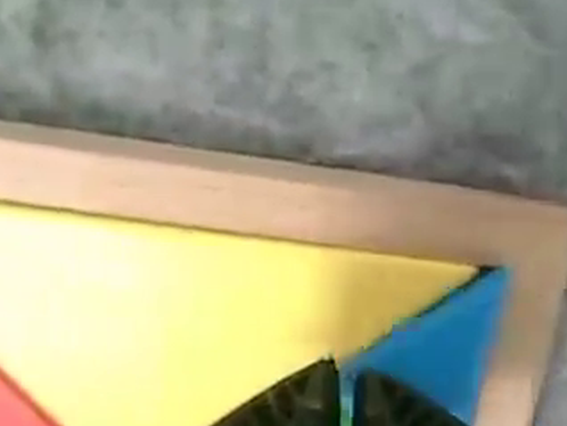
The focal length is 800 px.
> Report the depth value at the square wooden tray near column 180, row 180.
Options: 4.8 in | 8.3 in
4.8 in
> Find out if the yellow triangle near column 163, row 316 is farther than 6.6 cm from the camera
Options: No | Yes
Yes
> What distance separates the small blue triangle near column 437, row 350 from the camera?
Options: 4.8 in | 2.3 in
4.8 in
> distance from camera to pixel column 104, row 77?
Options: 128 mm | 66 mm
128 mm
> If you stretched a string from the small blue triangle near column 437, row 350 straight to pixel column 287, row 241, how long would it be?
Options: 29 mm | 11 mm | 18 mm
29 mm
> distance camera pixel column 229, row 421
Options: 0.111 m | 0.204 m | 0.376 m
0.111 m
